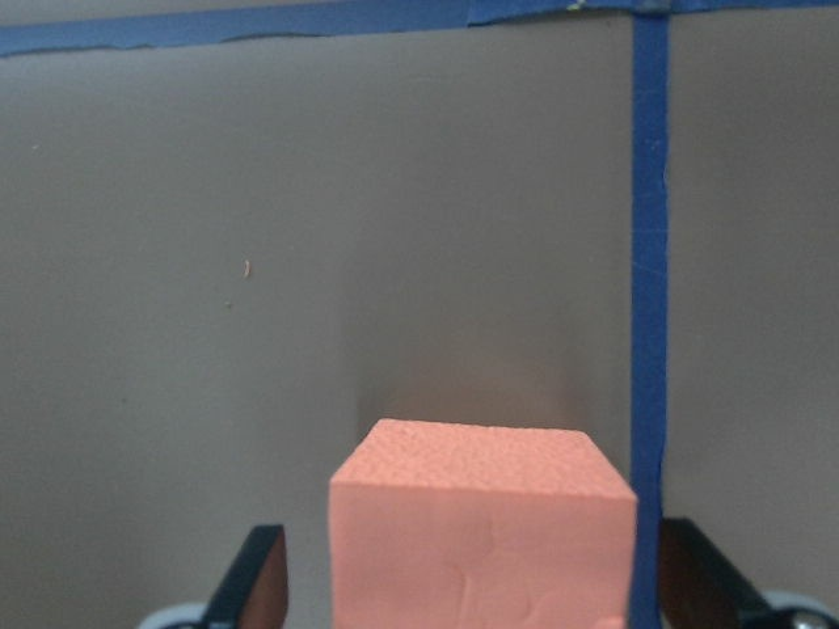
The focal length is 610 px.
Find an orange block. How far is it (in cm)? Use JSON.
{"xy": [467, 527], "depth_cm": 11.7}
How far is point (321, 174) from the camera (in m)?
0.178
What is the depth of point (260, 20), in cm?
17.8
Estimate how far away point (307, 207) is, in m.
0.179
